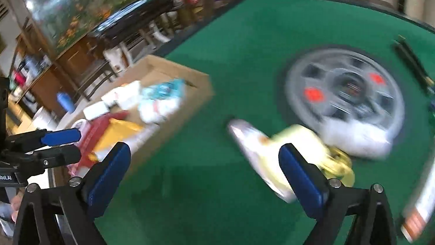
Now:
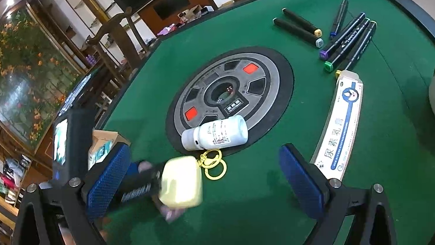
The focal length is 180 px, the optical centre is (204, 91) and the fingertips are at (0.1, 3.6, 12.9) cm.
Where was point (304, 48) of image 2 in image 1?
[417, 88]
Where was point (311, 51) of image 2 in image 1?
[422, 95]
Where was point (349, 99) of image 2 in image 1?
out of view
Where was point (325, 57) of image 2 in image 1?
out of view
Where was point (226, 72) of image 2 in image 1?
[353, 68]
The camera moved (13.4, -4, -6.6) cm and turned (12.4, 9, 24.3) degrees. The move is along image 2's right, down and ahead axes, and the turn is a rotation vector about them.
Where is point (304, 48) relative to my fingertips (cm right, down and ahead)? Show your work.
Same point in image 1: (417, 88)
Lens distortion: too large to triangulate
Depth by eye ~ 25.5 cm
Right of the camera ~ 16.6 cm
Down from the camera ~ -7.2 cm
Offset = (right, down, depth) - fingertips = (16.6, -7.2, 25.5) - (0.1, 3.6, 12.9) = (16.5, -10.8, 12.6) cm
Between the fingers? no
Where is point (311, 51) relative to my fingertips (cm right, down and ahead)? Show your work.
Same point in image 1: (422, 95)
Lens distortion: too large to triangulate
Depth by eye ~ 24.1 cm
Right of the camera ~ 17.0 cm
Down from the camera ~ -6.3 cm
Offset = (right, down, depth) - fingertips = (17.0, -6.3, 24.1) - (0.1, 3.6, 12.9) = (16.9, -9.9, 11.2) cm
Between the fingers? no
